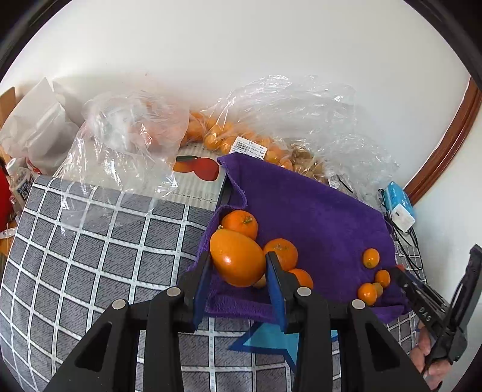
Which of the image's two halves, left or right, should you print if you want the part of the purple towel at (x=330, y=228) out of the print?

left

Does a rightward nudge carry the purple towel at (x=330, y=228) away from the centre or toward the centre of the image?

away from the centre

